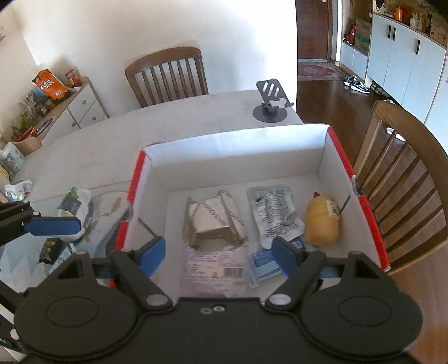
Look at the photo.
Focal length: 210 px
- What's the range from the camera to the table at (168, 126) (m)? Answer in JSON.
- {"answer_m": 0.458}
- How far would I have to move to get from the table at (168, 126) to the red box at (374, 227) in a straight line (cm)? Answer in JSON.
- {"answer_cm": 44.8}
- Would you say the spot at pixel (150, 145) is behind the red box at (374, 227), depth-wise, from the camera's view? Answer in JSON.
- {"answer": true}
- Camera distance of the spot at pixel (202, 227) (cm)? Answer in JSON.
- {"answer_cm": 25.2}
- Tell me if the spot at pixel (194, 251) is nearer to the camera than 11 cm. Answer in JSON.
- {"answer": false}
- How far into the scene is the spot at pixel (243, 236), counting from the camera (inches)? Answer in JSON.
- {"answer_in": 10.3}
